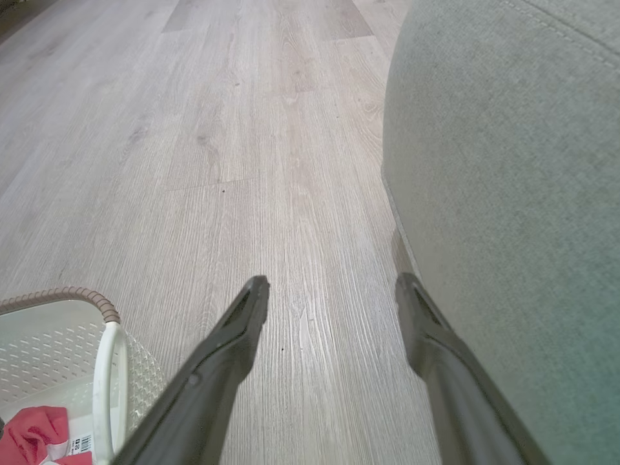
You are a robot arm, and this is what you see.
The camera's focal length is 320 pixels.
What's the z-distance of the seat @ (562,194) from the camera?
Around 13.4 centimeters.
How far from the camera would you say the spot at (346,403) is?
Around 36.5 centimeters.
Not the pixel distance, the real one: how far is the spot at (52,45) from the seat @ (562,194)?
Around 182.5 centimeters.
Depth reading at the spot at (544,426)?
Around 15.1 centimeters.
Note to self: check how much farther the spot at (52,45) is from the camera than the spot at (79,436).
Around 95.7 centimeters.
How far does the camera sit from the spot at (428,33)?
Around 25.1 centimeters.
